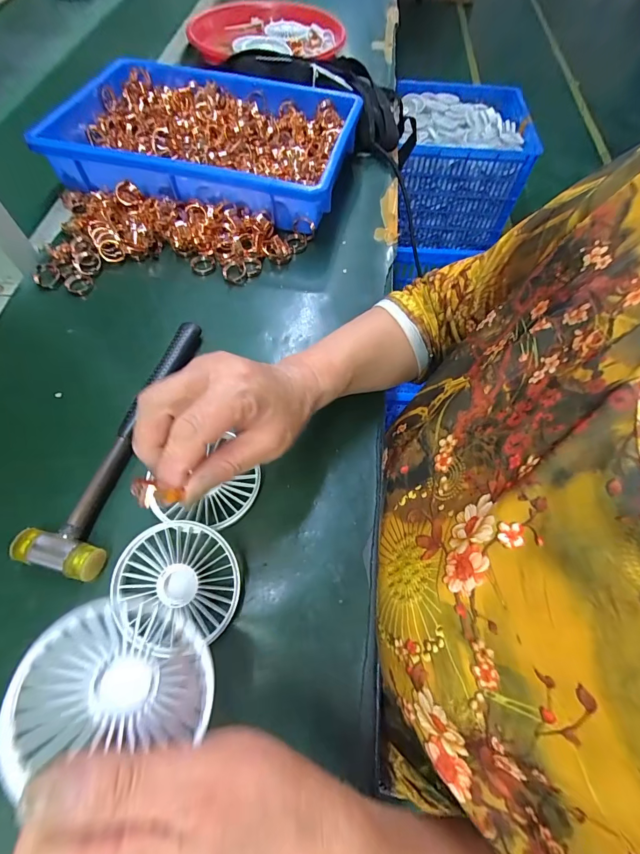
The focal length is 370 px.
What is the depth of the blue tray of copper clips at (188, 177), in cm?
49.7
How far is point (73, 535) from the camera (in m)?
0.315
